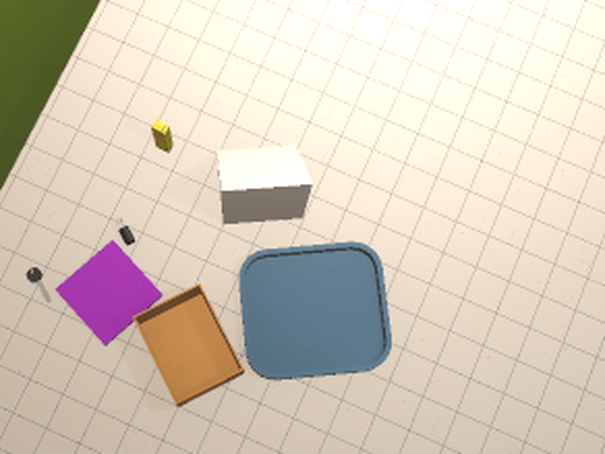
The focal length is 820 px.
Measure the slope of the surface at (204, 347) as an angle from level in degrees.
0
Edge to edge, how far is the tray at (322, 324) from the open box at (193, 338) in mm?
12
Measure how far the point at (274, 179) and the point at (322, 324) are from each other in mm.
207
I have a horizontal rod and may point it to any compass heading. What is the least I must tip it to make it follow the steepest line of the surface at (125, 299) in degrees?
0
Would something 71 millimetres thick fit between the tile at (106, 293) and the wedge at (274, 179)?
Yep
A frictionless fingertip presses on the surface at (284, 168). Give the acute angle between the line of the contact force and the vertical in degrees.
54
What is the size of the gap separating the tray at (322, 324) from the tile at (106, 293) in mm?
100
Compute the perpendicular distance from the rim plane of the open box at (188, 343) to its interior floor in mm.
57
